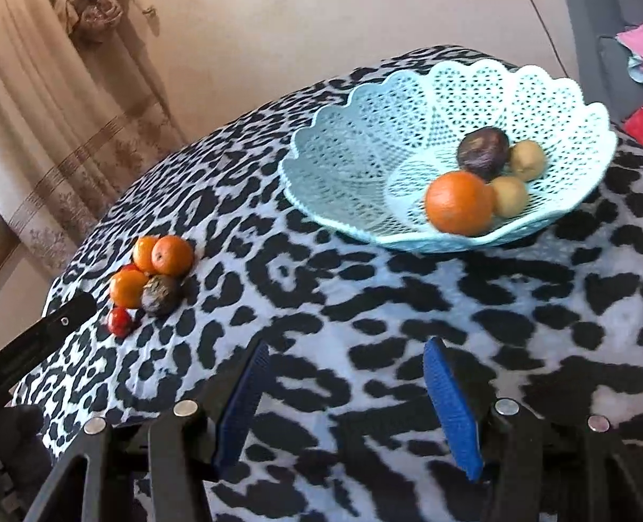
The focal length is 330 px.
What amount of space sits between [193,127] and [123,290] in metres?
1.232

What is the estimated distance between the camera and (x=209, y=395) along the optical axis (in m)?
0.082

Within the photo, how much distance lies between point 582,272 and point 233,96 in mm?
1320

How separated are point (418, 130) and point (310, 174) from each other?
0.114 metres

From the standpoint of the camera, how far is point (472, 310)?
0.148m

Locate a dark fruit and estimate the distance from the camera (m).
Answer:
(481, 153), 0.182 m

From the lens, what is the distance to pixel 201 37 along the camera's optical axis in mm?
984

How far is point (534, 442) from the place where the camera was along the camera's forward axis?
0.055 meters

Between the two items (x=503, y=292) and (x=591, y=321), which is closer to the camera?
(x=591, y=321)

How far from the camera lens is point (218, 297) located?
0.239 m

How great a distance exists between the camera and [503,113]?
0.714ft

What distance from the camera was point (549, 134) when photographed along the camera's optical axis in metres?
0.180

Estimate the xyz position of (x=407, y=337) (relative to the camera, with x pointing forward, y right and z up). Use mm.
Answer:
(155, 42, -38)

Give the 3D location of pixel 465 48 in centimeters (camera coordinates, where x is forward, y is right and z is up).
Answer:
(41.3, 22.7, 34.9)

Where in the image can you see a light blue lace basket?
(347, 147)

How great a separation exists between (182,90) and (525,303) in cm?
142.1

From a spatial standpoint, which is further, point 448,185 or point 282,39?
point 282,39

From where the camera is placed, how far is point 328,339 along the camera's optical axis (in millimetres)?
174

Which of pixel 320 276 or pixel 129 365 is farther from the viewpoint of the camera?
pixel 129 365
